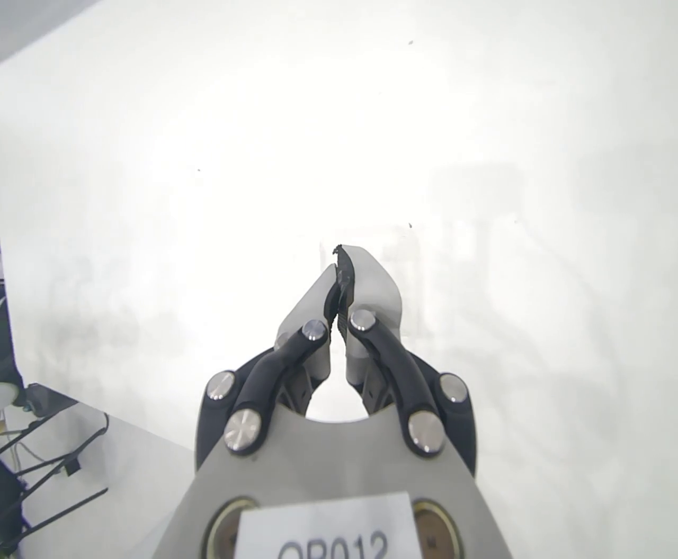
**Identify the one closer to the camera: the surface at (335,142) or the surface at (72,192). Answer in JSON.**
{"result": "surface at (335,142)"}

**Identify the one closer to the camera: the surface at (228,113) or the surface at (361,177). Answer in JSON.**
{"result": "surface at (361,177)"}

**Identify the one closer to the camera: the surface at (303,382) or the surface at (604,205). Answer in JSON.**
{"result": "surface at (303,382)"}

